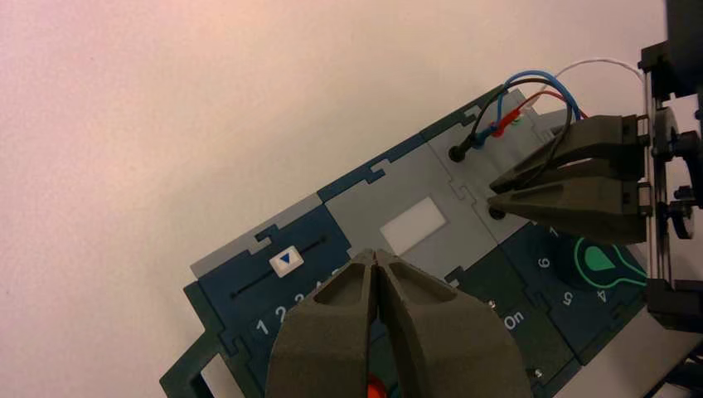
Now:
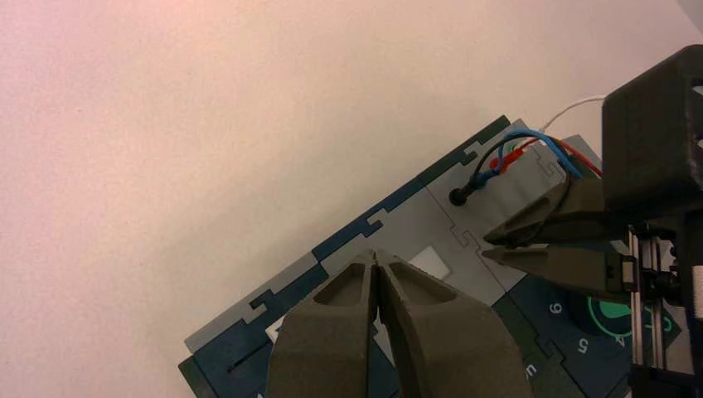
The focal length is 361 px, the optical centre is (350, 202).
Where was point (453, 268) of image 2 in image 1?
[449, 218]
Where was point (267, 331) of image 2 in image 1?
[271, 261]
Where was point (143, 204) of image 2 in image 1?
[149, 151]
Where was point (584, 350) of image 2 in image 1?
[568, 302]
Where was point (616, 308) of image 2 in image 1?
[600, 261]
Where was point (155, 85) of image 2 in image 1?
[167, 40]
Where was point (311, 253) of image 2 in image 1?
[316, 194]
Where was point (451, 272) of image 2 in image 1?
[447, 222]
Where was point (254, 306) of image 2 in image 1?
[259, 239]
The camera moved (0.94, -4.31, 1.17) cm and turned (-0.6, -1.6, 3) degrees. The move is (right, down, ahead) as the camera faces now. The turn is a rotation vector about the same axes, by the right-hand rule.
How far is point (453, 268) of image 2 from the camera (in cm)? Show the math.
Same point in image 1: (449, 218)
Lens distortion: small
Without the rotation = (449, 218) rotated by (0.6, 1.6, -3) degrees = (460, 209)
Disparity in y = 209 - 268 = -59 px
Pixels from centre = 209 - 202 = 7 px
Depth = (focal length * move down - pixels from centre * move ahead) / disparity = (361 * (-4.31) - 7 * 1.17) / (-59) = (-1555.91 - 8.19) / (-59) = -1564.1 / (-59) = 26.5 cm
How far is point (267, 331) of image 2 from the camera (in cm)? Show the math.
Same point in image 1: (271, 261)
Lens distortion: small
Without the rotation = (271, 261) rotated by (0.6, 1.6, -3) degrees = (285, 261)
Disparity in y = 261 - 331 = -70 px
Pixels from centre = 261 - 202 = 59 px
Depth = (focal length * move down - pixels from centre * move ahead) / disparity = (361 * (-4.31) - 59 * 1.17) / (-70) = (-1555.91 - 69.03) / (-70) = -1624.94 / (-70) = 23.2 cm
